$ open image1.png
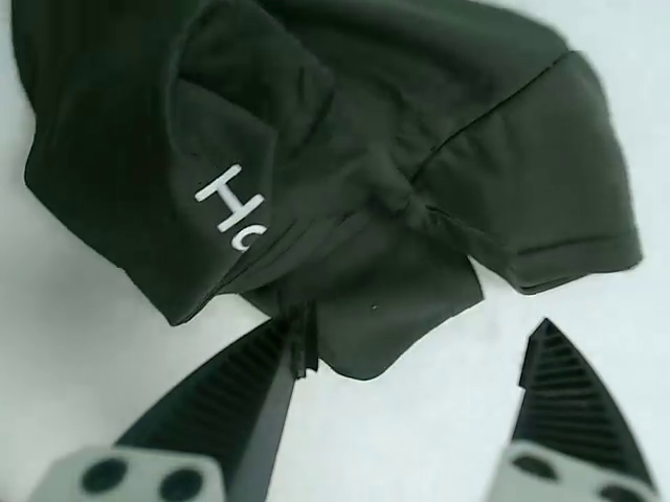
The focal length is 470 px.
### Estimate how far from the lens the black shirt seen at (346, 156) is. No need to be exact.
approximately 20 centimeters

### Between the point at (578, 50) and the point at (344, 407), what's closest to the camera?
the point at (578, 50)

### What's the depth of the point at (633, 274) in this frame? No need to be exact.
approximately 23 centimeters

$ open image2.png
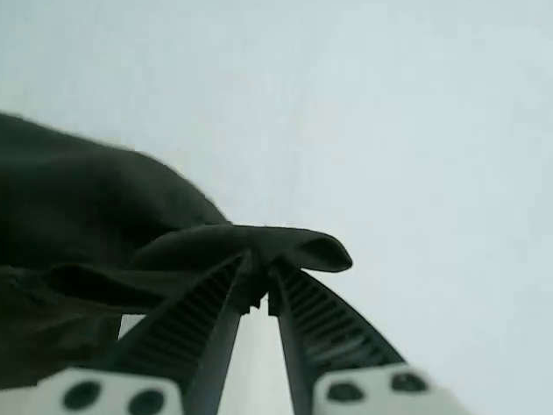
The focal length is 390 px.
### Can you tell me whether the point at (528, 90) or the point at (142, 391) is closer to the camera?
the point at (142, 391)

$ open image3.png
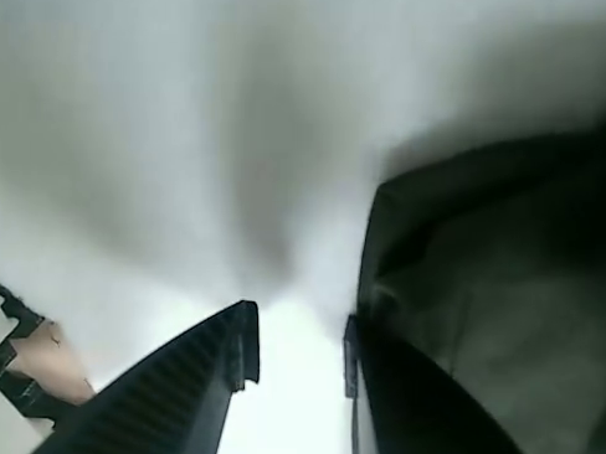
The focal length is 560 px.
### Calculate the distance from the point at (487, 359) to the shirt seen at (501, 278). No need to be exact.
approximately 2 centimeters

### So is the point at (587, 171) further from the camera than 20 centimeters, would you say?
no

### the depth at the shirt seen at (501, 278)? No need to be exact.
approximately 10 centimeters

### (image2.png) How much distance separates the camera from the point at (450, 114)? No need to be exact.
approximately 34 centimeters

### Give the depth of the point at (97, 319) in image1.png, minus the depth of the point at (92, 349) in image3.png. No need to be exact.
9 centimeters

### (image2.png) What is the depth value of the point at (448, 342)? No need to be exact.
approximately 30 centimeters

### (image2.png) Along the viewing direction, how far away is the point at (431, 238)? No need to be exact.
approximately 31 centimeters

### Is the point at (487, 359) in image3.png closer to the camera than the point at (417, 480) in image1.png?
yes

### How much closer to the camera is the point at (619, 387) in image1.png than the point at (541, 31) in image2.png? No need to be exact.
13 centimeters

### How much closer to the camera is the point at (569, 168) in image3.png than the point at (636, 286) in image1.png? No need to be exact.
15 centimeters

